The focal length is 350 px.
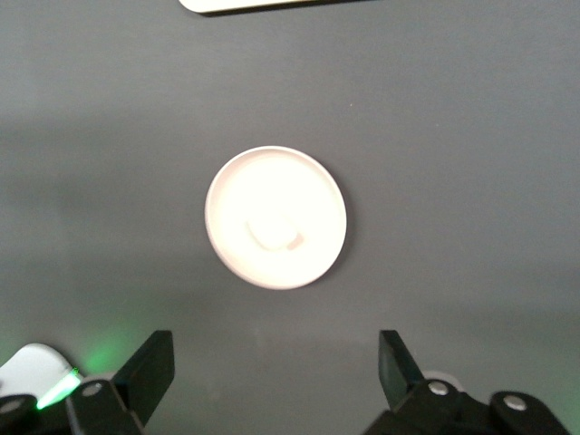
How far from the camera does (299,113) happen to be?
1.527ft

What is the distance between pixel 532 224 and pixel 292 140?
324 millimetres

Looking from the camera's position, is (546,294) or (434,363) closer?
(546,294)

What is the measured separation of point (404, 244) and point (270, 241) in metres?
0.186

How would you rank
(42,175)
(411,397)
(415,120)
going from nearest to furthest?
(411,397) < (415,120) < (42,175)

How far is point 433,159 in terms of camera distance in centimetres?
44.3

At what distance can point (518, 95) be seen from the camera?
1.336ft

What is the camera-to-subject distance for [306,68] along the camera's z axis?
1.475 ft

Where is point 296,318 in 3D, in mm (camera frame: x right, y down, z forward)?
(7, 152, 534)

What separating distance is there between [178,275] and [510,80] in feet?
1.737

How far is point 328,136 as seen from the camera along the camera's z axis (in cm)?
46.4

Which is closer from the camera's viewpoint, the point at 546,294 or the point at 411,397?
the point at 411,397

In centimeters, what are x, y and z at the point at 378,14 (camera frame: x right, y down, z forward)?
(10.3, -24.5, 41.8)

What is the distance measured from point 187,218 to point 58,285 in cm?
29.1

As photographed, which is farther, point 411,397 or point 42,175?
point 42,175

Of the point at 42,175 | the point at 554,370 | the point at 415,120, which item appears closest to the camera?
the point at 415,120

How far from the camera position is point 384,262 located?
1.596 ft

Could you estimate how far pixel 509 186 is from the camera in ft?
1.414

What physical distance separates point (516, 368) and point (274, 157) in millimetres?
443

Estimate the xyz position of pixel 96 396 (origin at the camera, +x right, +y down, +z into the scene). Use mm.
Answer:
(-59, 53, 104)

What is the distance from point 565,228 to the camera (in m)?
0.429

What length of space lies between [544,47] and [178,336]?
64.5 centimetres

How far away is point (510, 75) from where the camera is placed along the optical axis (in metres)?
0.404
